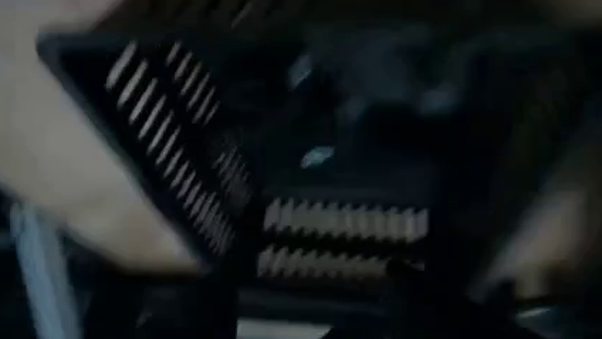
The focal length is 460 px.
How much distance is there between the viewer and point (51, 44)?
91 mm

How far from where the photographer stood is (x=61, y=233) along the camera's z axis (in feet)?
1.080

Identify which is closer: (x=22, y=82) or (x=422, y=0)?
(x=422, y=0)

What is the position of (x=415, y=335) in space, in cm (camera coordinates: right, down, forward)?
(2.2, 3.3, 9.0)

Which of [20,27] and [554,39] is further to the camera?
[20,27]

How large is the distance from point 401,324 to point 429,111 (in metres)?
0.080

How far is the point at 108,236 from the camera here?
325 millimetres

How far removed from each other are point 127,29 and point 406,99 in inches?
3.63

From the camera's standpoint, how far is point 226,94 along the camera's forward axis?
161 mm

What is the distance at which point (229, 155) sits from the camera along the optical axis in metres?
0.182

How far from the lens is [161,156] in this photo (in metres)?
0.139

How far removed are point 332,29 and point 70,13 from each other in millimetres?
113

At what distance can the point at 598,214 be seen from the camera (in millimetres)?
196

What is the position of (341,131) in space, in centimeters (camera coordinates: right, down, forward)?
(1.4, -1.4, 17.1)

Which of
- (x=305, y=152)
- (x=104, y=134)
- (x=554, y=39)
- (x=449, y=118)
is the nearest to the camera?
(x=554, y=39)

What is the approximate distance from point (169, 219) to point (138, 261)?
0.233 meters

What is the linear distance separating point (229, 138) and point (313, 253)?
6.9 centimetres

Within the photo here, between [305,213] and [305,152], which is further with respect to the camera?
[305,213]

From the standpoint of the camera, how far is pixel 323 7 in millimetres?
92

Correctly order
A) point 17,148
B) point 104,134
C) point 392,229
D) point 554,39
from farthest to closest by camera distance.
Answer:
point 17,148, point 392,229, point 104,134, point 554,39

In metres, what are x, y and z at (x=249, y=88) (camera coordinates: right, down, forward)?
(-0.018, -0.028, 0.159)

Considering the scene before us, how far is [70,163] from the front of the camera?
243 millimetres

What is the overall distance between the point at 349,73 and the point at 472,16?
6.5 cm
